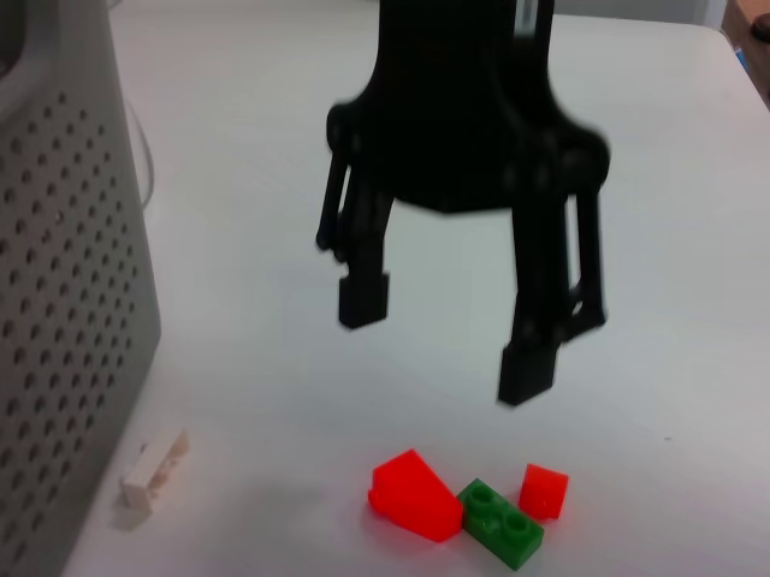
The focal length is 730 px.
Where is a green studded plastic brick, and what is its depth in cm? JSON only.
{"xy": [503, 522], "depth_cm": 26.2}
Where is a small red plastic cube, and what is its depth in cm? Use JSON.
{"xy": [544, 491], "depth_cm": 27.3}
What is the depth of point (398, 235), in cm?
42.7
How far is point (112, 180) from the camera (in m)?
0.27
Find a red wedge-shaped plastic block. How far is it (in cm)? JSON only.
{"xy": [415, 495], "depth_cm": 26.7}
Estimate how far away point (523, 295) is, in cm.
20.1
